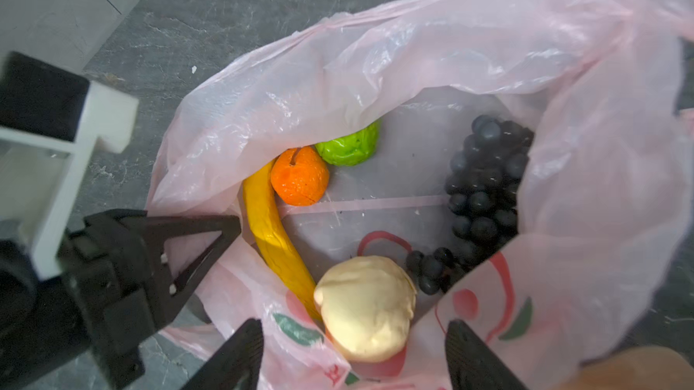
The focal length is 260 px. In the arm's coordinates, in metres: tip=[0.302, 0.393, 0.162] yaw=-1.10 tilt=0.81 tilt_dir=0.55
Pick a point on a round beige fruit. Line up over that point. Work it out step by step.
Round beige fruit: at (366, 307)
Where the gripper would land: (364, 307)
Gap right in the picture: about 0.001 m
Gap up in the picture: about 0.000 m
Picture right, in the arm's axes = (cos(yaw), sin(yaw)) = (cos(-1.10), sin(-1.10)) = (0.454, -0.891)
Picture up, in the arm's axes = (-sin(yaw), cos(yaw)) = (0.891, 0.454)
Move = gap right * picture right + gap up * picture up = 0.001 * (0.454, -0.891) + 0.000 * (0.891, 0.454) = (0.000, -0.001) m
Goal = tip + move = (0.302, 0.393) + (0.000, -0.001) = (0.302, 0.392) m
Length of the move = sqrt(0.000^2 + (-0.001)^2) = 0.001 m
Already lined up (within 0.02 m)? 0.001 < 0.02, so yes
